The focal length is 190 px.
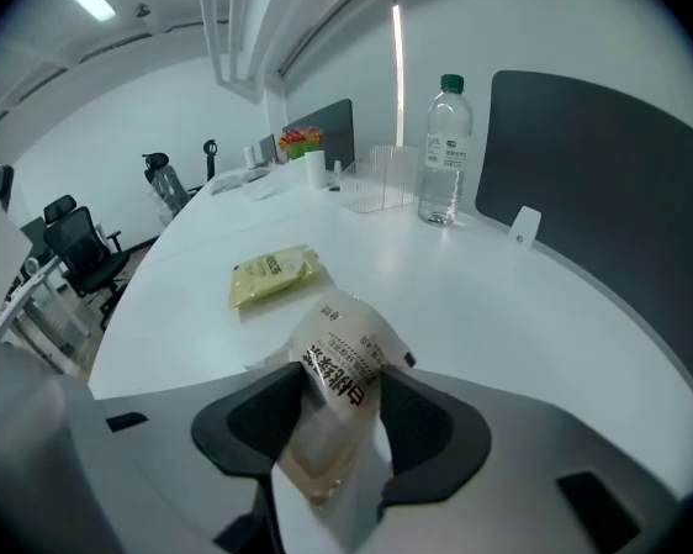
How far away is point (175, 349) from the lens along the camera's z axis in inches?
4.69

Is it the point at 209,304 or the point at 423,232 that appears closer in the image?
the point at 209,304

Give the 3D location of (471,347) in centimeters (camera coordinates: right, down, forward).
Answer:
(9.2, 5.2, 11.9)

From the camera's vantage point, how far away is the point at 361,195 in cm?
31.1

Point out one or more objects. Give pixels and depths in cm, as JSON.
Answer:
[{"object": "pale printed snack packet", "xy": [339, 362], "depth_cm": 9.3}]

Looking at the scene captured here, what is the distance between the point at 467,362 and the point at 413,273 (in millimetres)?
100

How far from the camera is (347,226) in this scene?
0.281 m

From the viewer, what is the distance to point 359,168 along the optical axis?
299 mm

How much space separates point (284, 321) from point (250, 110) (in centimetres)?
322.2

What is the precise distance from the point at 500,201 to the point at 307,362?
0.344 meters

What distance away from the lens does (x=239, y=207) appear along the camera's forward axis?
1.339 ft

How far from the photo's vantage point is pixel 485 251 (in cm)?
21.6

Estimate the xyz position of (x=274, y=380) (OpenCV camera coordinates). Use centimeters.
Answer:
(-3.2, 4.6, 7.4)

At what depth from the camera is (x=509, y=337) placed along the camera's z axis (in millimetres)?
120

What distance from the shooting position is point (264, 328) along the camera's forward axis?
14.0 cm

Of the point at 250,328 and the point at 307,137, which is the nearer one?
the point at 250,328

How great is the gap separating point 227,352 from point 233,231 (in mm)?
248
